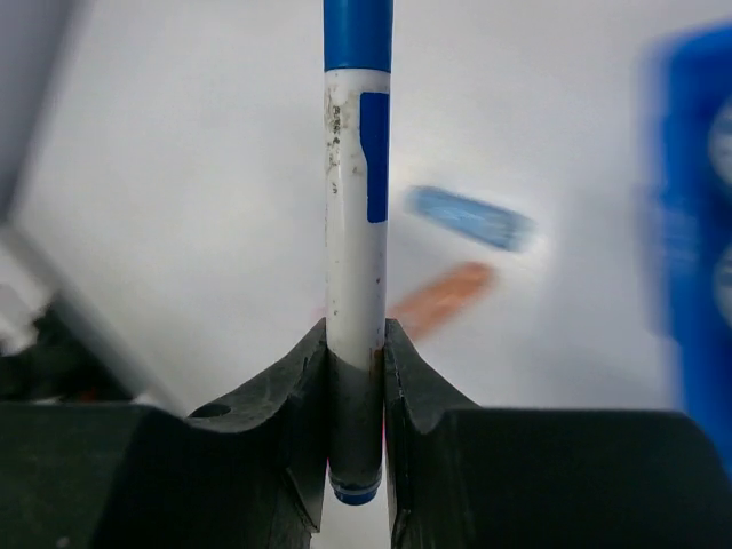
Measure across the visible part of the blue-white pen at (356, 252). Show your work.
Real size ≈ 1.4 cm
Edges: (326, 252), (386, 252)
Apparent size = 386 − 326 = 60 px
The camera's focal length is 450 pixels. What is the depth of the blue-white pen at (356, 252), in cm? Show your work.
Distance from the camera = focal length × real size ÷ apparent size = 450 × 1.4 ÷ 60 = 10.5 cm
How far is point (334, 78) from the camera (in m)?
0.095
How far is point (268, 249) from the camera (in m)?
0.403
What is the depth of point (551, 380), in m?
0.294
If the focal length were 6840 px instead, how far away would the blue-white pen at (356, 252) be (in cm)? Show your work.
Distance from the camera = focal length × real size ÷ apparent size = 6840 × 1.4 ÷ 60 = 159.6 cm
